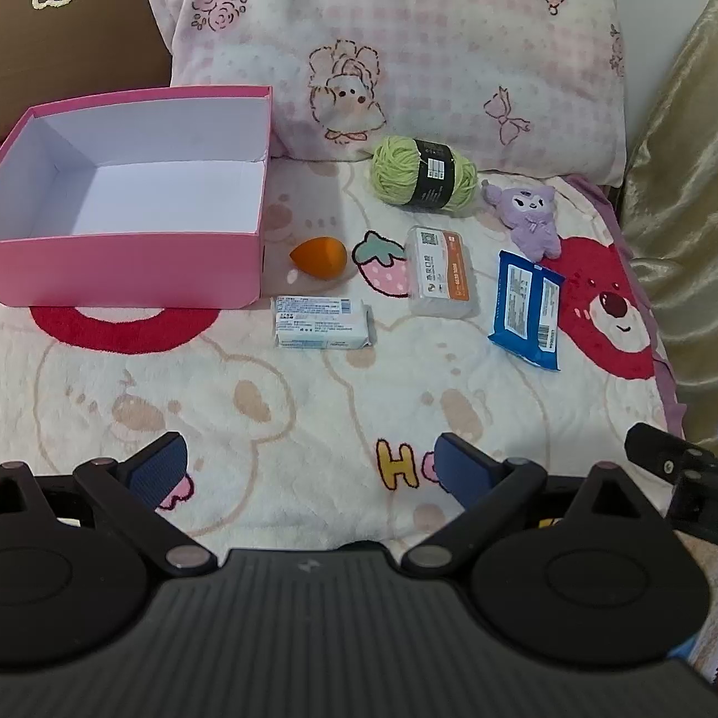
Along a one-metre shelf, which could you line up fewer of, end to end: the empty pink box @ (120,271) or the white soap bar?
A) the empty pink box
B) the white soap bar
A
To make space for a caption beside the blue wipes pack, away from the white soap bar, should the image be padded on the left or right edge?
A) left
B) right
B
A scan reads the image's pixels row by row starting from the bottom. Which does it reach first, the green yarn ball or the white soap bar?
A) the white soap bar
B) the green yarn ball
A
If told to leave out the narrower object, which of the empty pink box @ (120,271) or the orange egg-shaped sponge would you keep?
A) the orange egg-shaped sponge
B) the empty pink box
B
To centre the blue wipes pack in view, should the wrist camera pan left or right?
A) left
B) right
B
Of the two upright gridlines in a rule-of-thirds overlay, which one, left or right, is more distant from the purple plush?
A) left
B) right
A
